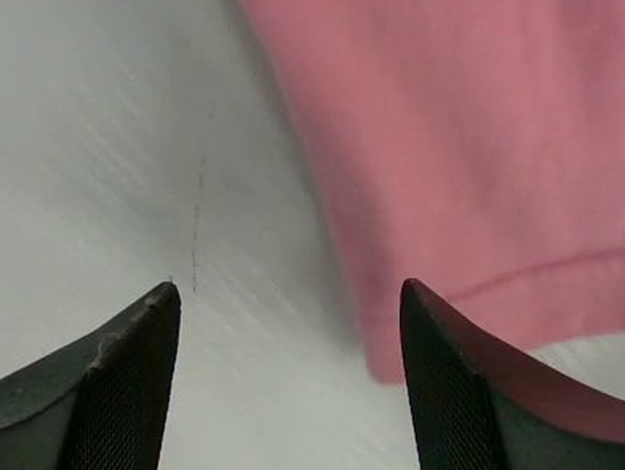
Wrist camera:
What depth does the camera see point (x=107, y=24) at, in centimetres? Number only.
14.7
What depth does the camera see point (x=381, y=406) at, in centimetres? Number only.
20.3
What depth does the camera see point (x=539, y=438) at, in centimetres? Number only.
6.9
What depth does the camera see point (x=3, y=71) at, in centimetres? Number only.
15.3
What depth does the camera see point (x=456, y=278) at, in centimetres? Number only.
17.9
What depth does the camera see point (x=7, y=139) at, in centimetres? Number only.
16.1
